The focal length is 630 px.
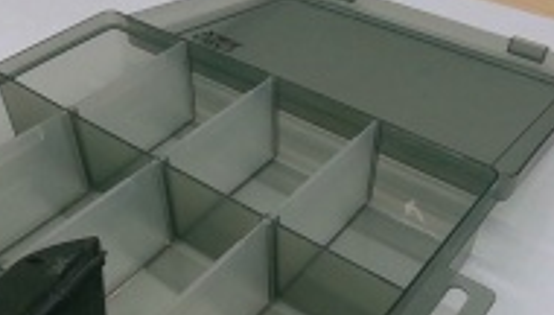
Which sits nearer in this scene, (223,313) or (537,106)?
(223,313)

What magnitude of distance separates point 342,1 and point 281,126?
15.6 centimetres

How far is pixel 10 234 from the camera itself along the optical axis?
24.1cm

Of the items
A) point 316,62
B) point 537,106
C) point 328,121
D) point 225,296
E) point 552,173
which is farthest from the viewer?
point 316,62

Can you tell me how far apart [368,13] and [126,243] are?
23.0 centimetres

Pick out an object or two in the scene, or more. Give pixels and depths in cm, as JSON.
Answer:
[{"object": "box", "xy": [260, 176], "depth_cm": 27.4}]

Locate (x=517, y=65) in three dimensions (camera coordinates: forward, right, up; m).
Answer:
(0.338, 0.127, 0.048)

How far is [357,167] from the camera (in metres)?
0.236

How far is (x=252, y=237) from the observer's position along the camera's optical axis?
190mm

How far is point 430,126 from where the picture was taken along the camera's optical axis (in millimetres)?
299

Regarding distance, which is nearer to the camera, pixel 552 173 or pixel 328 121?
pixel 328 121

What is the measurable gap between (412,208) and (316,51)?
133 millimetres

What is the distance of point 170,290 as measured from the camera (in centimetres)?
22.5

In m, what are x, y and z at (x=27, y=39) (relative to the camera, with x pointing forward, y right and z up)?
(0.369, -0.140, 0.065)

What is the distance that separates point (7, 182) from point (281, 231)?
0.106m

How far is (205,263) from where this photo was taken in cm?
23.4

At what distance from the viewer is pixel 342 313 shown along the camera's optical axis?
0.198 meters

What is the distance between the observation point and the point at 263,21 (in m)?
0.378
